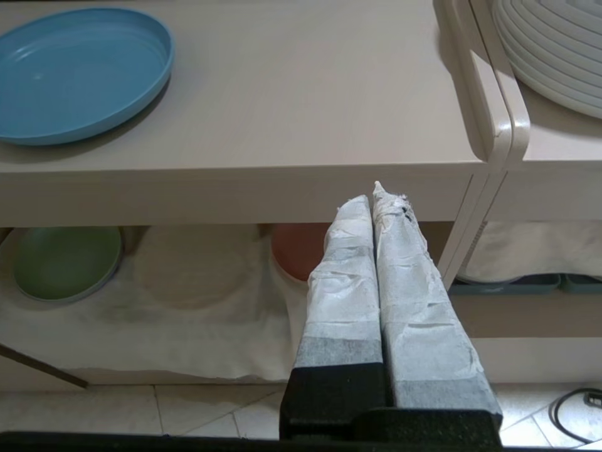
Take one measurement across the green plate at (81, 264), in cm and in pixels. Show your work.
Actual size ≈ 20.1 cm
Opposite edges: (12, 264), (119, 264)
Apparent size = 119 − 12 = 107 px
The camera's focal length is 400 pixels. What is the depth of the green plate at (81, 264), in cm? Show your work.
Depth = focal length × actual size ÷ apparent size = 400 × 20.1 ÷ 107 = 75.1 cm
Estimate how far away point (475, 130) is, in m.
0.348
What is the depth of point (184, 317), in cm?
71.9
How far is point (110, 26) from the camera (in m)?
0.424
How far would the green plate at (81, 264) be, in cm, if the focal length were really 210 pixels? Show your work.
Depth = focal length × actual size ÷ apparent size = 210 × 20.1 ÷ 107 = 39.4 cm
